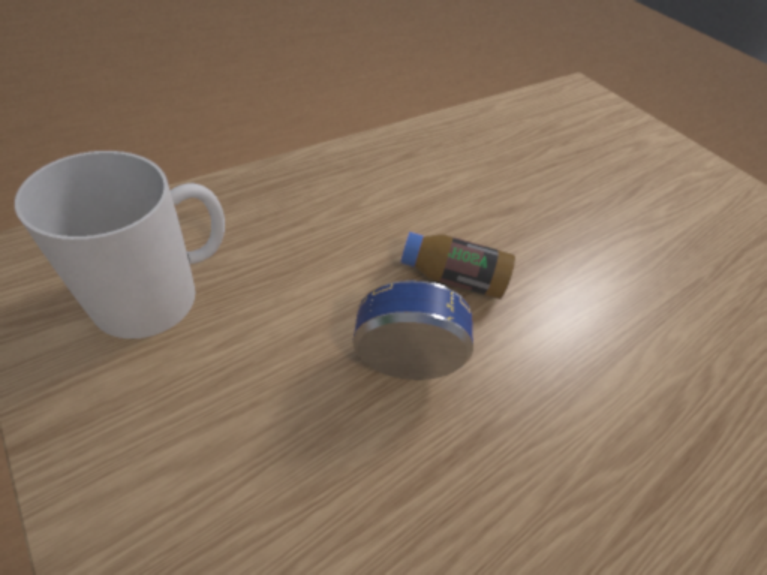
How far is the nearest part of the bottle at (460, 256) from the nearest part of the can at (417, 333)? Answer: 2.3 inches
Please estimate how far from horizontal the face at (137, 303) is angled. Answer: 88°
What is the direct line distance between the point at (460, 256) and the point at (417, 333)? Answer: 4.5 inches
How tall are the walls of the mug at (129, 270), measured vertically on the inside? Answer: 4.2 inches
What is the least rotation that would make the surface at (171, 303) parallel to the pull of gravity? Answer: 2°
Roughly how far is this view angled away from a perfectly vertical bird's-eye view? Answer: 39°
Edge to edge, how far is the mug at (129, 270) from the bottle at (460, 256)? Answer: 5.9 inches
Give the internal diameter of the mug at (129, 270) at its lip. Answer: 3.1 inches
